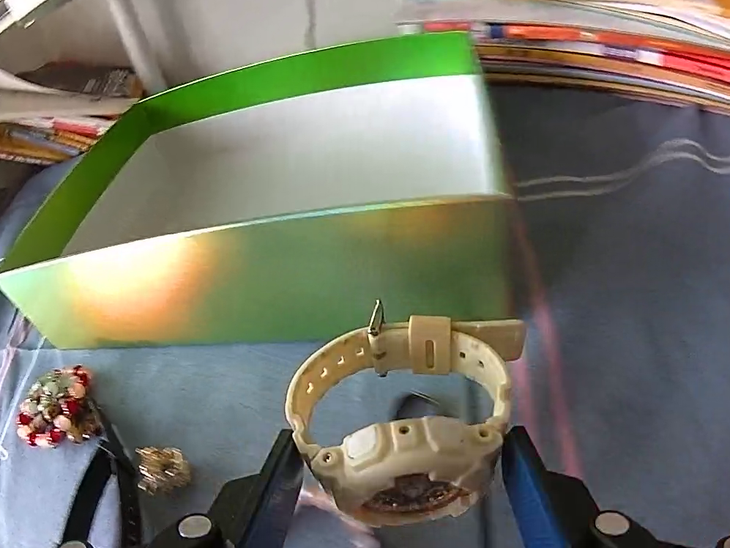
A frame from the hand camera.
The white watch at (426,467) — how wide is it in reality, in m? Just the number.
0.058

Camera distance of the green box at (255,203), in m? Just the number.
0.271

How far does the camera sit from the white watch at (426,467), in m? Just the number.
0.100

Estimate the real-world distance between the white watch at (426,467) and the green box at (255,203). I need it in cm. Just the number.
22.7

